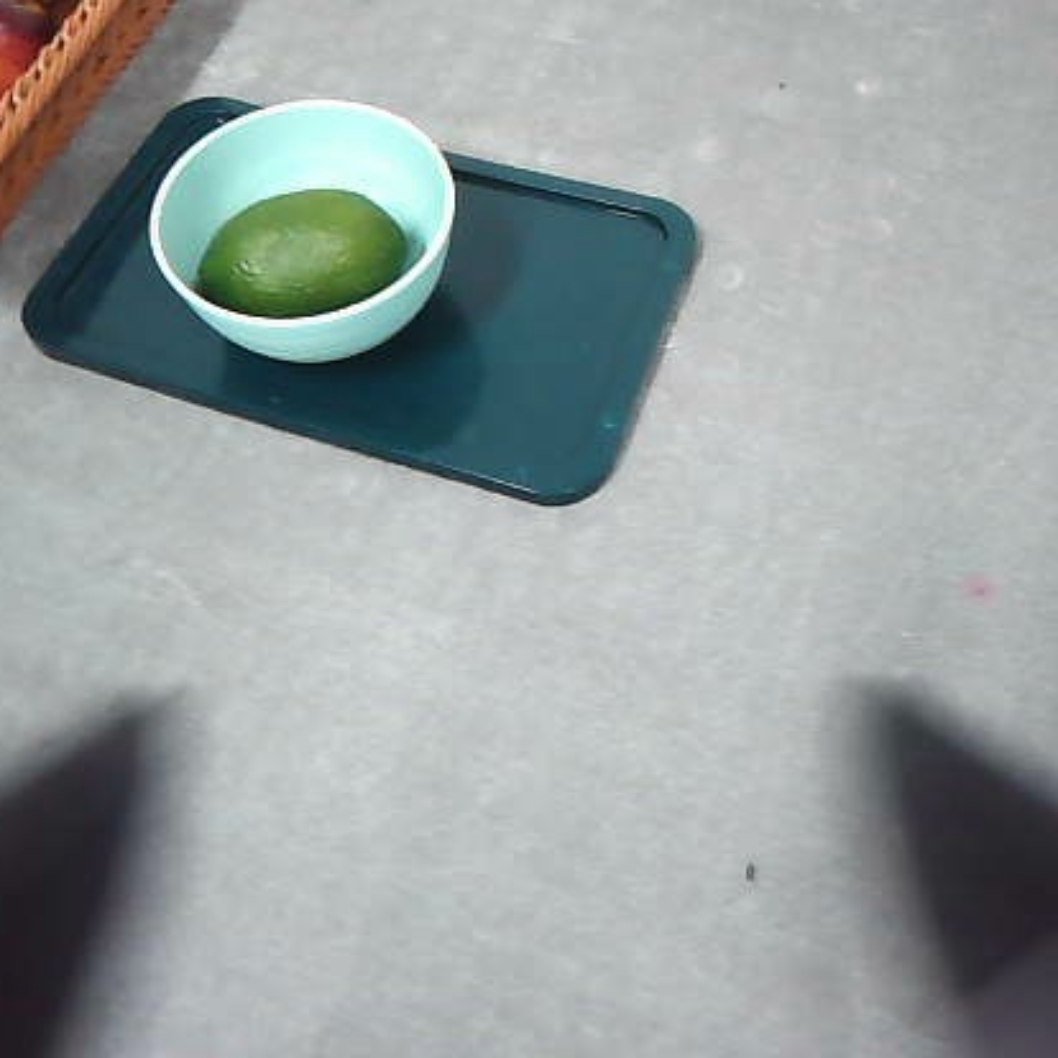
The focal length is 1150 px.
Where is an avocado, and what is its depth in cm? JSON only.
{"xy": [300, 256], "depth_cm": 44.5}
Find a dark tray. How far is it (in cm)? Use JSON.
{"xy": [545, 359], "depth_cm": 48.0}
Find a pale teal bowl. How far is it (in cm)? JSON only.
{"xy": [417, 187], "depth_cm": 47.4}
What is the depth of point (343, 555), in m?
0.438
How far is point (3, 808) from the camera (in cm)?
9.4
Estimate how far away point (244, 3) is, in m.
0.624
